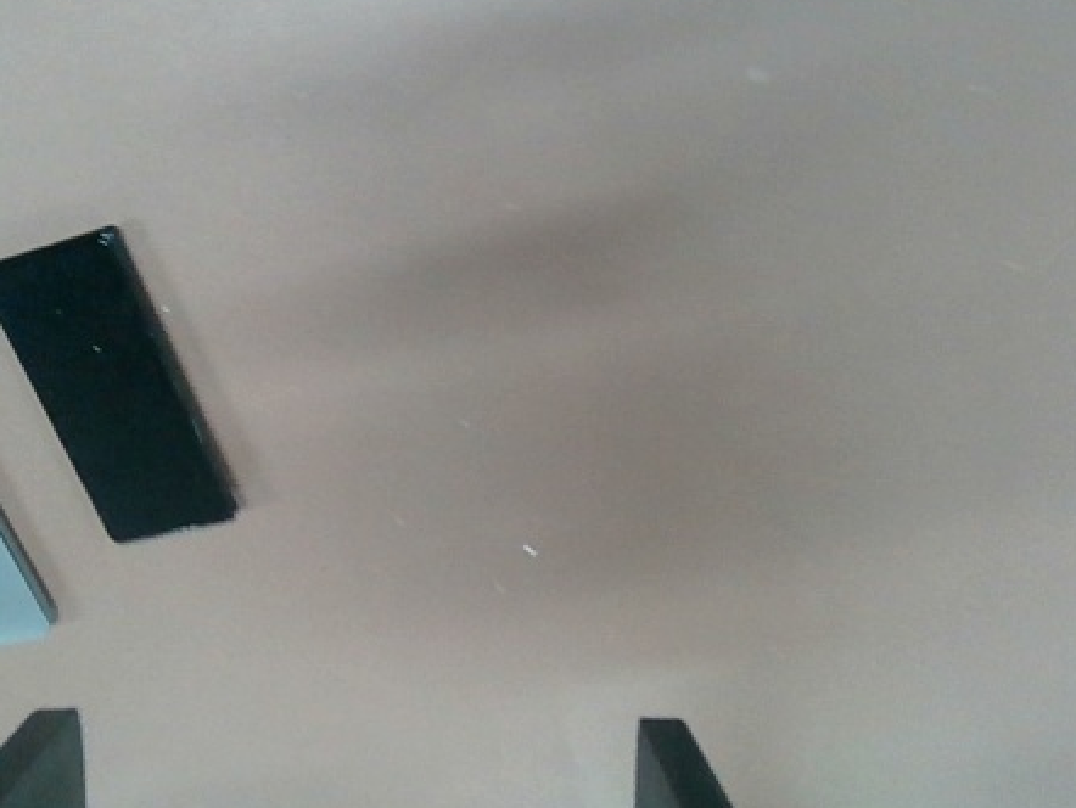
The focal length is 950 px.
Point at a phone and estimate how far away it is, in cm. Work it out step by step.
Location: (108, 383)
Edge pixels: (45, 247), (175, 530)
Size in pixels = √((175 - 45)² + (530 - 247)²) = 311 px
Physical size ≈ 15.9 cm
Depth = focal length · physical size / size in pixels = 950 · 15.9 / 311 = 48.6 cm
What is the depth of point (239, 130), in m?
0.410
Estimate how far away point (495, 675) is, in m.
0.535
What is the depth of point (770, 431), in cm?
45.7
